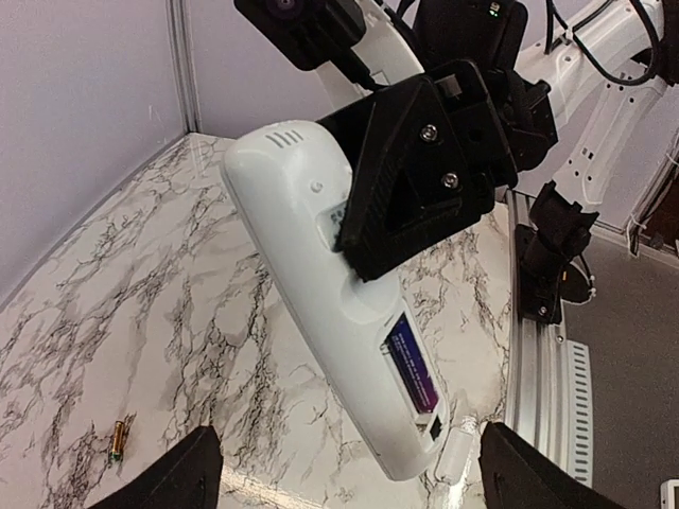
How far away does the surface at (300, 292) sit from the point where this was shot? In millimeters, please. 100 millimeters
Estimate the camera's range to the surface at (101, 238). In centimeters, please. 49.3 centimeters
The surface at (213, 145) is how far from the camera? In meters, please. 0.696 meters
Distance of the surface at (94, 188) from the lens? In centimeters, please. 56.0 centimeters
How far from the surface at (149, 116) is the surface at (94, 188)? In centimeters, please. 19.7 centimeters
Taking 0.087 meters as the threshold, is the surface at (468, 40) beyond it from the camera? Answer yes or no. Yes
